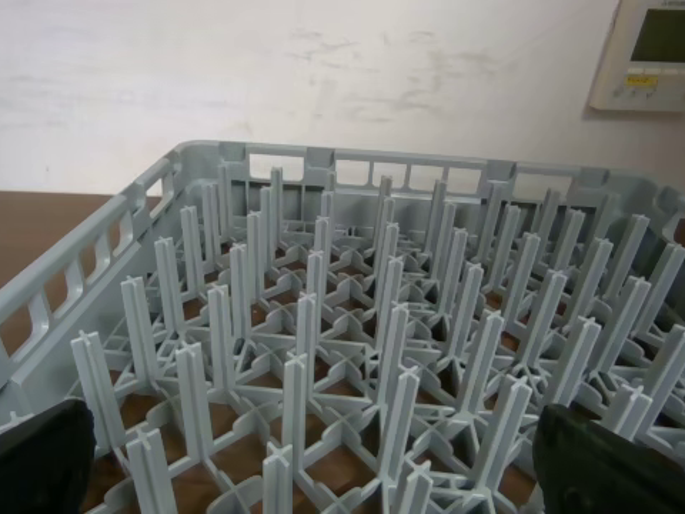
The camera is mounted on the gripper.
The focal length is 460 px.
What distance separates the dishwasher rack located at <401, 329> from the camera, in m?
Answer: The camera is separated from the dishwasher rack located at <401, 329> by 0.267 m.
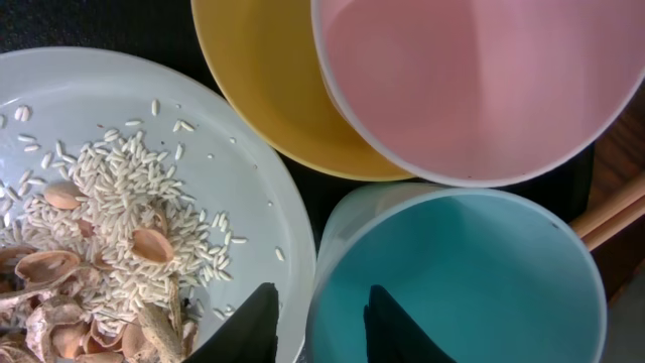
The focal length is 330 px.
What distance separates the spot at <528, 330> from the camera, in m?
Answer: The camera is separated from the spot at <528, 330> by 0.106 m.
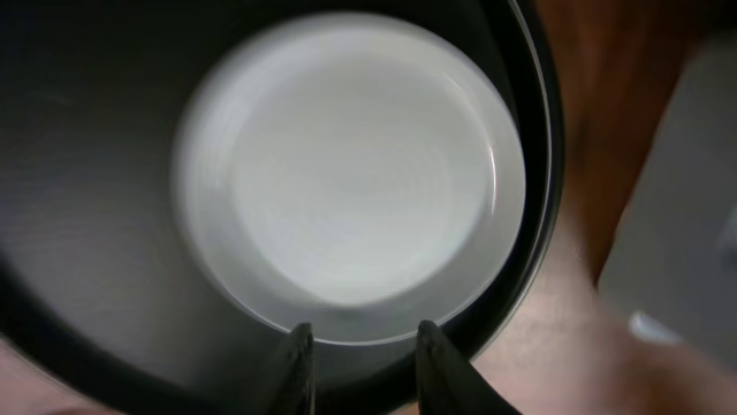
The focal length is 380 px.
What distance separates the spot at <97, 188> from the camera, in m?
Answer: The camera is separated from the spot at <97, 188> by 0.226 m.
